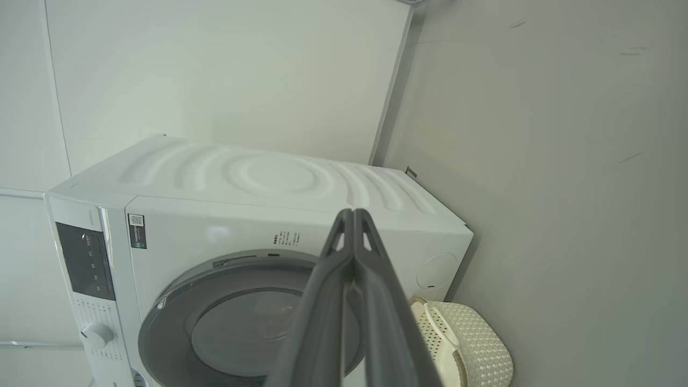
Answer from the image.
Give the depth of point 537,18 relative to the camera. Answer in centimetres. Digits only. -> 50
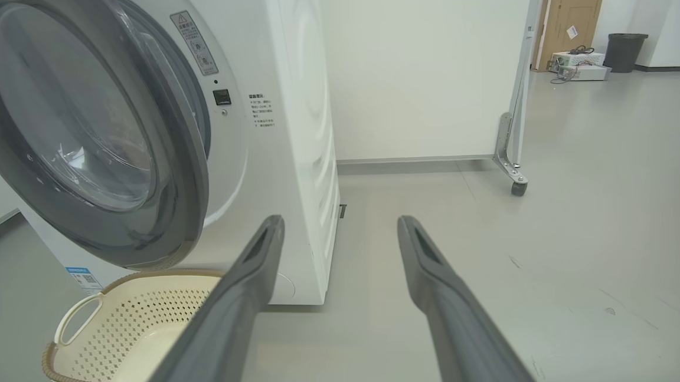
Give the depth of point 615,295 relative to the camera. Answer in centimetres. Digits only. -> 57
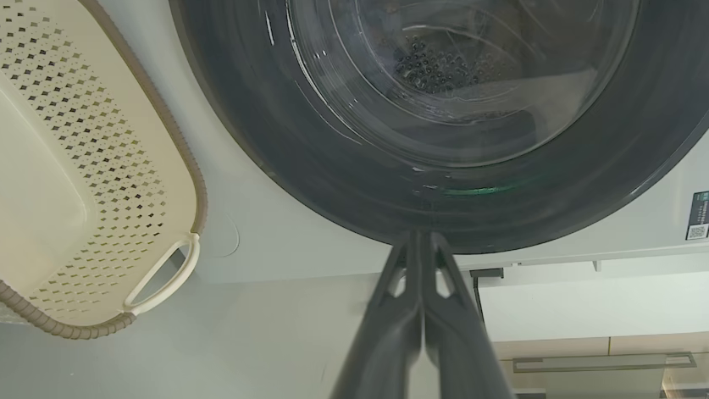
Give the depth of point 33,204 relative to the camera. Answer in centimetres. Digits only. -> 42
